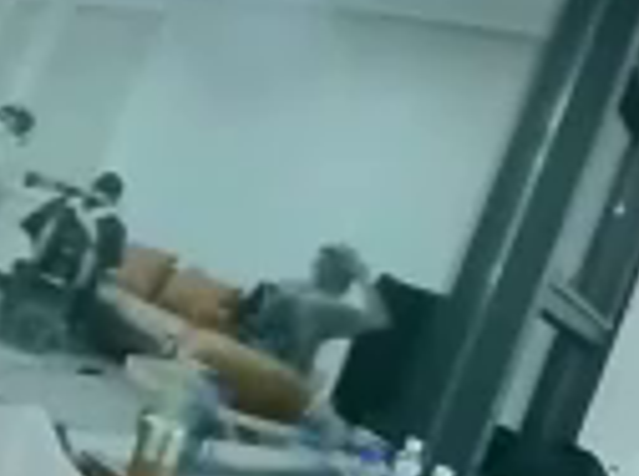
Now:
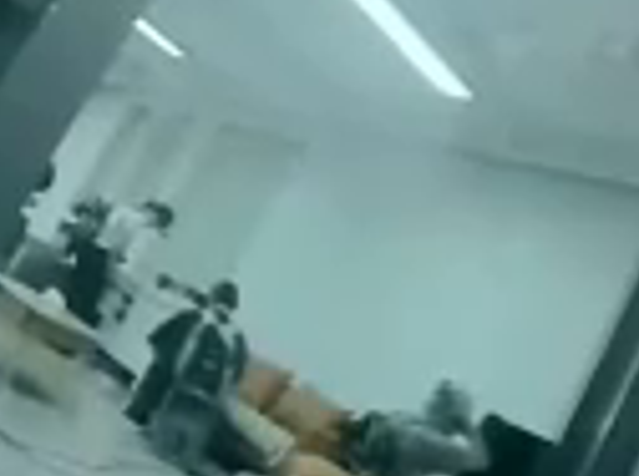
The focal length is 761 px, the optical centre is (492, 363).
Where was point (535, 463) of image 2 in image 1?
[430, 316]
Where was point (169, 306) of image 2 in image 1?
[35, 200]
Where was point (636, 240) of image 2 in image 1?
[514, 86]
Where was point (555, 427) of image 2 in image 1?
[446, 280]
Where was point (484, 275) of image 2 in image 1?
[361, 125]
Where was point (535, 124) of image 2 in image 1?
out of view
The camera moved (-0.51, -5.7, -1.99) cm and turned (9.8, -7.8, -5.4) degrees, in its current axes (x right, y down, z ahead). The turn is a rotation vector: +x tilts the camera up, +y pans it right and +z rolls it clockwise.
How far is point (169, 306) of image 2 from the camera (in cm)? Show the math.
Same point in image 1: (35, 200)
Lens distortion: too large to triangulate
Depth by eye ≈ 126.0 cm
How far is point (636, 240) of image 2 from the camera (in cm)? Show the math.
Same point in image 1: (514, 86)
Lens distortion: too large to triangulate
Depth by eye ≈ 223.2 cm
